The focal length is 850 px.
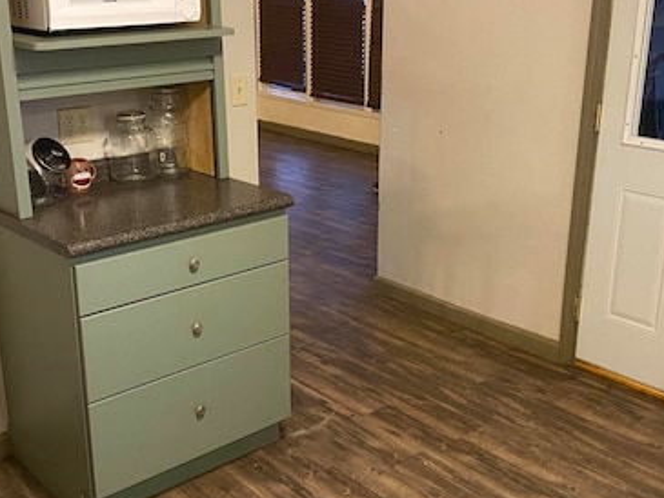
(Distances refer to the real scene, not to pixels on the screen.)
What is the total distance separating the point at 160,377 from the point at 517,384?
1.56 metres

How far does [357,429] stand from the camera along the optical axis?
311cm

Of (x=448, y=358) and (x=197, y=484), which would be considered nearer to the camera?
(x=197, y=484)

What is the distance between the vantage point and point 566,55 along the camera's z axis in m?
3.31

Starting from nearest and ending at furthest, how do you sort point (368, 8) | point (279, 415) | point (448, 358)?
point (279, 415)
point (448, 358)
point (368, 8)

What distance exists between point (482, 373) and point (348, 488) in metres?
1.00

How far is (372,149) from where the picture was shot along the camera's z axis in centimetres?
740

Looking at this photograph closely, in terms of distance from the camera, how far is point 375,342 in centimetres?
382

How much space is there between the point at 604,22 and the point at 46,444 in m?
2.42

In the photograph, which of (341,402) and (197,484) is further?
(341,402)

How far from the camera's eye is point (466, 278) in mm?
3921

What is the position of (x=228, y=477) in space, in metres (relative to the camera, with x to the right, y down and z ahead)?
(-0.34, 0.75, 2.81)

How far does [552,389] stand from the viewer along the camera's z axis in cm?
341

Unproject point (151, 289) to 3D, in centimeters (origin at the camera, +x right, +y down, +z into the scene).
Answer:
(-52, 12, 244)

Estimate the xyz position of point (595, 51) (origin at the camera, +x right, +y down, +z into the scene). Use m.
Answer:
(0.97, -0.73, 3.19)

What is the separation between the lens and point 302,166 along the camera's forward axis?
7.09 m

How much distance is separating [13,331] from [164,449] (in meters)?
0.61

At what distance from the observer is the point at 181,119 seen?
9.63ft

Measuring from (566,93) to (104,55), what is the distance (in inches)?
70.6

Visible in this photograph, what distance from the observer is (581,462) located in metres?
2.93

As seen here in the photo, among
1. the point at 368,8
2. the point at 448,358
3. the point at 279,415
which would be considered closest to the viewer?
the point at 279,415

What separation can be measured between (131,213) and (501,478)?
147cm

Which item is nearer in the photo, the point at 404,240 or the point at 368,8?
the point at 404,240
